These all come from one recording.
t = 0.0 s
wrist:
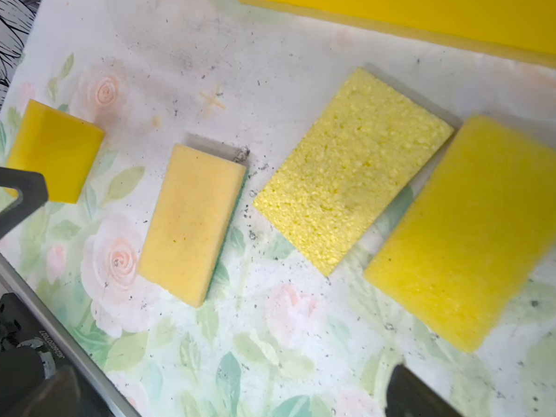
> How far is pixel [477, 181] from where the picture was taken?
20.3 cm from the camera.
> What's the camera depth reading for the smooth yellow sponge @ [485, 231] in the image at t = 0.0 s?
Maybe 20.1 cm.
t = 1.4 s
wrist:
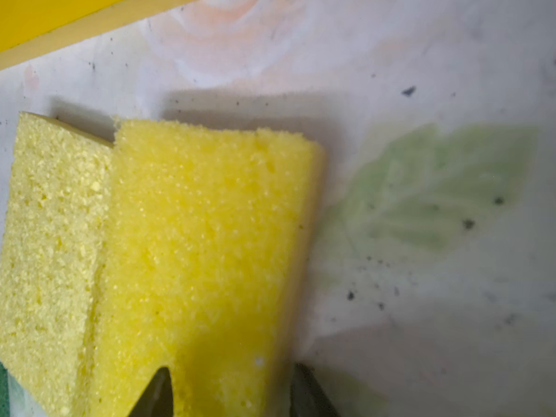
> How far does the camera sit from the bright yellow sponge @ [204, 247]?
8.7 cm, roughly.
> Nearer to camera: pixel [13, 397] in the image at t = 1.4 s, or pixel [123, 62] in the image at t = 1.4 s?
Pixel [123, 62] in the image at t = 1.4 s is closest.
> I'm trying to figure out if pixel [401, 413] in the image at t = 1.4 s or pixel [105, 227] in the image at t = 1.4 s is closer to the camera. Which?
Pixel [401, 413] in the image at t = 1.4 s is closer to the camera.
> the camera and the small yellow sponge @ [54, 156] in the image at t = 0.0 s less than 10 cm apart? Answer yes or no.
no
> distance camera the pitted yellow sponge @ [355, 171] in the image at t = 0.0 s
It's about 22.7 cm away.
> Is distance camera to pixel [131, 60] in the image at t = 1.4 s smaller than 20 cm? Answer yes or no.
yes
